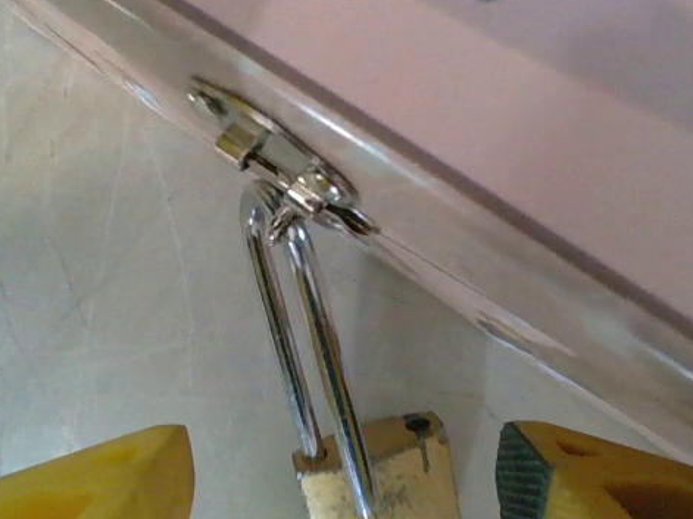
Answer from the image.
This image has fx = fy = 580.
How far is the point at (340,518) located from the padlock at (381,509)? Answer: ~0.8 cm
Estimate the distance from the camera to the padlock at (381,509). Answer: ~11.3 cm
Can you measure the point at (362,362) to the point at (380,302)? Answer: ~1.4 cm
Estimate the distance from the camera to the point at (340,518). Answer: ~11.3 cm
Compute the depth of the point at (362,362) in camera coordinates. Answer: ~13.0 cm
